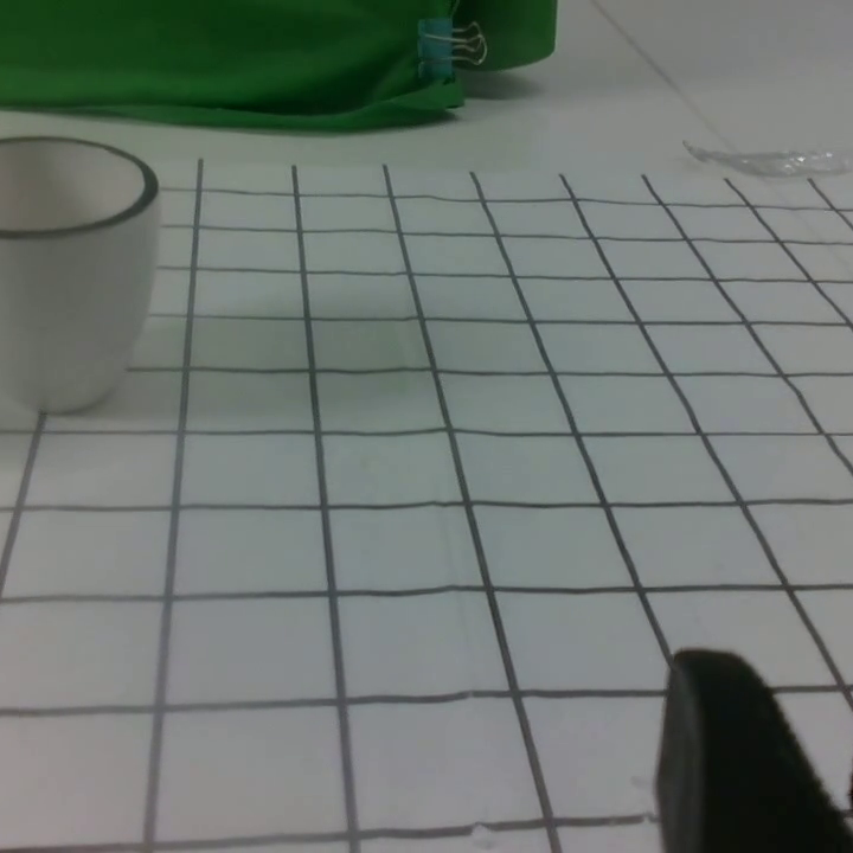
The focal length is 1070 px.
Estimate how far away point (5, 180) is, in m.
0.37
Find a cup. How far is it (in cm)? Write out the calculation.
Pixel: (37, 209)
Endpoints: (32, 138), (32, 406)
Apparent span = 406 - 138 = 268 px
Physical span: about 9.3 cm
Depth = focal length * physical span / apparent span = 1070 * 9.3 / 268 = 37.1 cm
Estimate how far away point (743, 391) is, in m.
0.42
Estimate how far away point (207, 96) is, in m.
0.59
